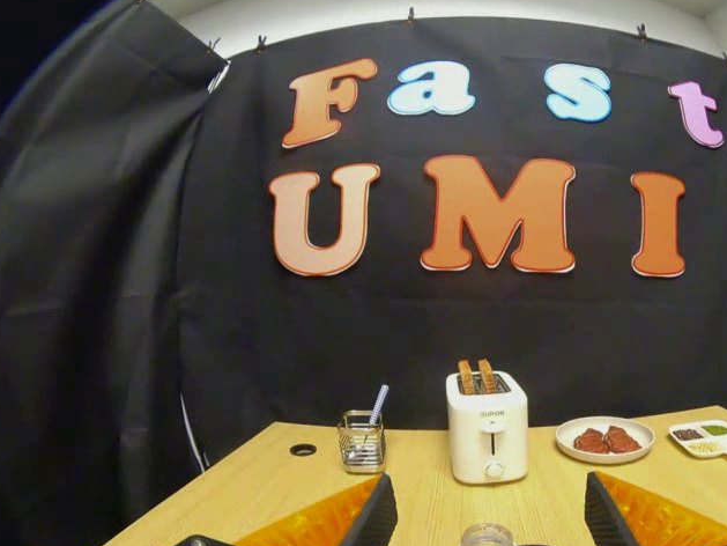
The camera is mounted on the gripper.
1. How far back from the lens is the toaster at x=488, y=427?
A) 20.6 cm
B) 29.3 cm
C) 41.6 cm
C)
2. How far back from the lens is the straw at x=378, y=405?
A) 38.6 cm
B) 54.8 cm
B)
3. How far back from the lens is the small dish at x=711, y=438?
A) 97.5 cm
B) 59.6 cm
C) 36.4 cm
C)
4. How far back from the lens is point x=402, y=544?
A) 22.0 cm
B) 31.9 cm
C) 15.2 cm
B)
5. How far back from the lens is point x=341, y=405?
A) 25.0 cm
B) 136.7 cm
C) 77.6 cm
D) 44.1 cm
C)
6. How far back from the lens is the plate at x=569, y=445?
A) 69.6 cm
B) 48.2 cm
B)
